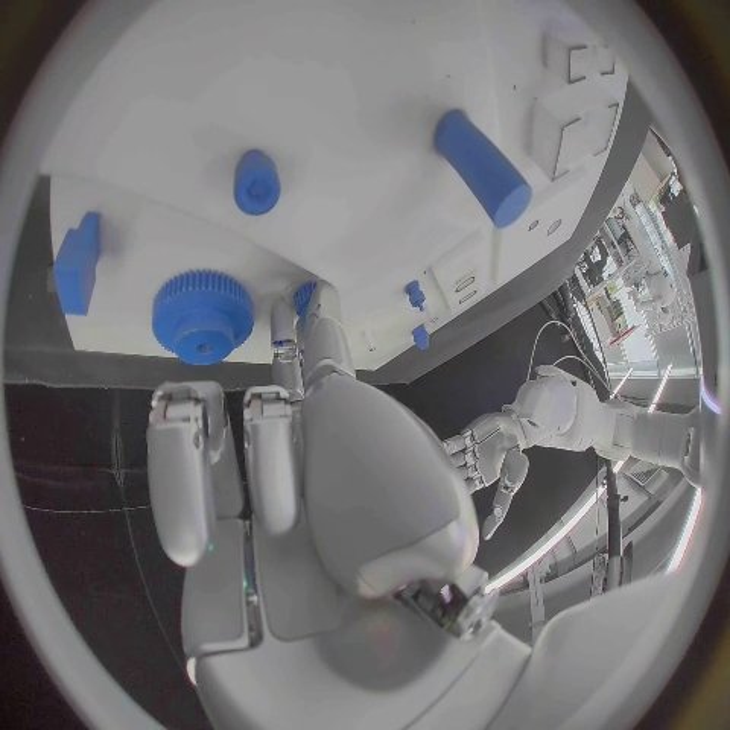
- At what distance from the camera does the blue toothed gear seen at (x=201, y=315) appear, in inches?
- roughly 3.2 in
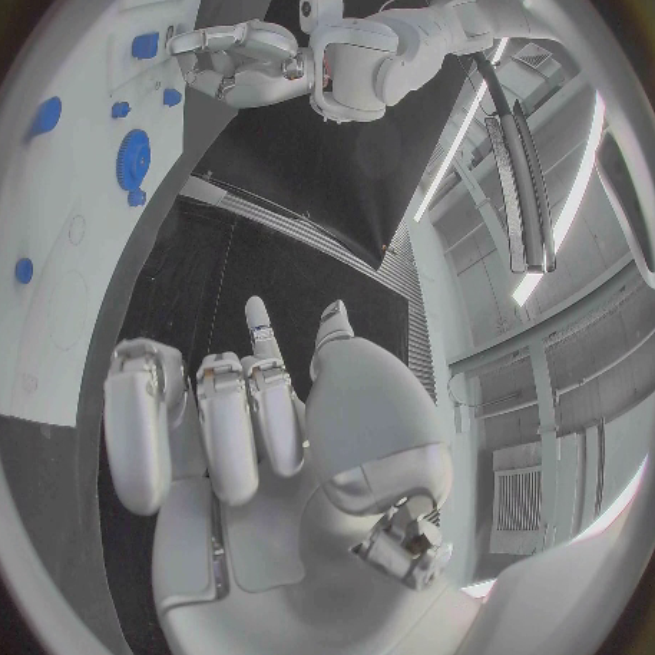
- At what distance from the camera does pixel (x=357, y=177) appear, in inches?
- roughly 37.3 in
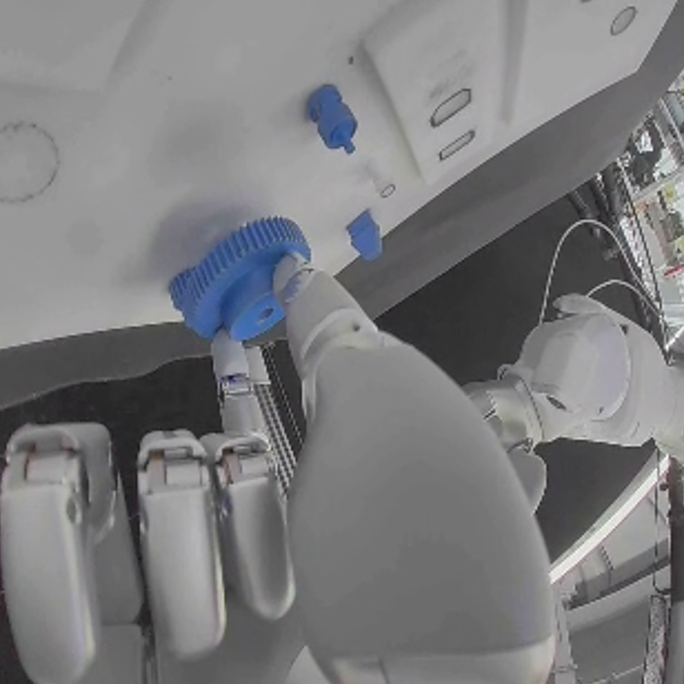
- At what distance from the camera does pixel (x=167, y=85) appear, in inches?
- roughly 2.6 in
